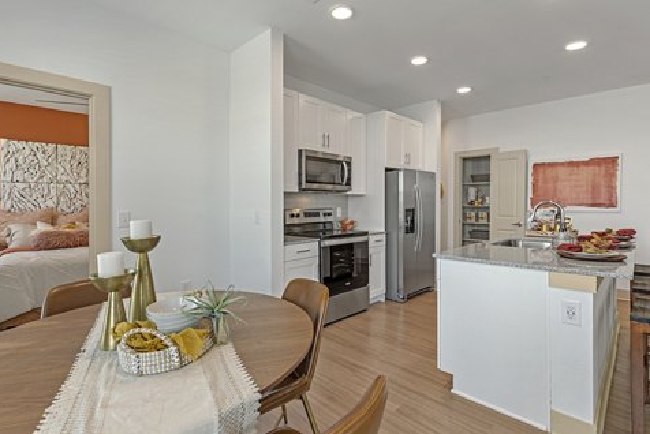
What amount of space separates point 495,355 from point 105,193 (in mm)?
2924

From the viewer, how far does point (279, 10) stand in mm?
2711

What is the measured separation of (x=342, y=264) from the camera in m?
3.74

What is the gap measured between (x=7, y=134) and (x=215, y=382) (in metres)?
6.07

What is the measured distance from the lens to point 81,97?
8.36ft

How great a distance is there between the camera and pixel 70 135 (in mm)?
5461

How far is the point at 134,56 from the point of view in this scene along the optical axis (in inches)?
110

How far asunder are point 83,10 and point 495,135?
18.2ft

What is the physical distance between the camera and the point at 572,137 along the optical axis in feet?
16.5

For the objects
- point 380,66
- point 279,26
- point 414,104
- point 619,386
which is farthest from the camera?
point 414,104

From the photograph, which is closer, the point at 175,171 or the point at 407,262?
the point at 175,171

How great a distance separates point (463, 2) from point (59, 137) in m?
5.88

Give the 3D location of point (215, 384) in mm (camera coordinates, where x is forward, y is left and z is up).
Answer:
(848, 280, -425)

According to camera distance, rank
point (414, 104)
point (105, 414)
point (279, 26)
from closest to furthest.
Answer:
point (105, 414)
point (279, 26)
point (414, 104)

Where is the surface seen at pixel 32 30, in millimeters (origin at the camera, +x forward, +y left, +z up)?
(2326, 1985, 1257)

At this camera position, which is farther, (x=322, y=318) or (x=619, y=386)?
(x=619, y=386)

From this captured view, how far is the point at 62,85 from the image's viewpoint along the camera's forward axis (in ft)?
7.92

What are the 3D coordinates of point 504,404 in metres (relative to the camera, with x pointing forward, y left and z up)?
(1.98, -1.04, -1.09)

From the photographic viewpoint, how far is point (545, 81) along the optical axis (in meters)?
4.37

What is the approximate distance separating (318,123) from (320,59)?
64 centimetres

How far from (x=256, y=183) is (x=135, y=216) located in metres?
1.02

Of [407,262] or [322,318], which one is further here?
[407,262]

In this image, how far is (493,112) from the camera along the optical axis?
574 cm
